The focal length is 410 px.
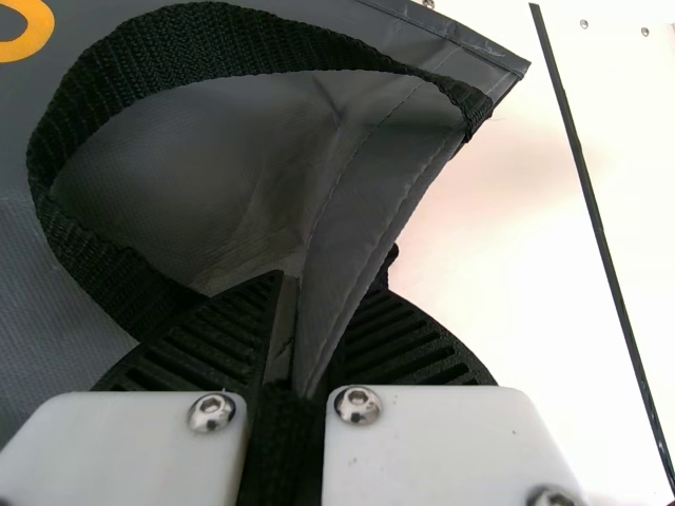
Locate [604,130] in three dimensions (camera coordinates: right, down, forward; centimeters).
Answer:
(33.8, -14.7, 51.5)

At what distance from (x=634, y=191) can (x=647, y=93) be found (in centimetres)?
16.6

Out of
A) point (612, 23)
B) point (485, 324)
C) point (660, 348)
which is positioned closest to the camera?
point (485, 324)

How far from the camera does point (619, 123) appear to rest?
530 mm

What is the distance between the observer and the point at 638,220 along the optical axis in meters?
0.504

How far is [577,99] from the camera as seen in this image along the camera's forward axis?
0.507 metres

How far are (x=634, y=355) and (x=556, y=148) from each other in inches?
9.78

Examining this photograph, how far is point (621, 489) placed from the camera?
1.330ft

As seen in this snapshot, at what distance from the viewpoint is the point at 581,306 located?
43.8 cm

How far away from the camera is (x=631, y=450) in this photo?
0.421 meters

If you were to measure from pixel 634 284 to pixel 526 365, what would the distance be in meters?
0.197

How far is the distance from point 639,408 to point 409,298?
0.984 feet

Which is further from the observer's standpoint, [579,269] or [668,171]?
[668,171]

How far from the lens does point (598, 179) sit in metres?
0.491

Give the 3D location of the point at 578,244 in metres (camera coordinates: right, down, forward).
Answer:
(0.269, -0.003, 0.456)

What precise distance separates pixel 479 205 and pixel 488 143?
7.2 centimetres

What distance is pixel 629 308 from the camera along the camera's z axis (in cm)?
46.5

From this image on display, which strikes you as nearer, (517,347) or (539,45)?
(517,347)

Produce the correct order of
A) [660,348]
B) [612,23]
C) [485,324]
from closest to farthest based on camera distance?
[485,324], [660,348], [612,23]

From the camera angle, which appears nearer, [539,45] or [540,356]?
[540,356]

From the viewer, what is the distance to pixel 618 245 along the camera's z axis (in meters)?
0.481

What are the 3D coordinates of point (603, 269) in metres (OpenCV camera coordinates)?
(0.302, 0.026, 0.463)

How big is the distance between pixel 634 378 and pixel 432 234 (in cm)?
28.8
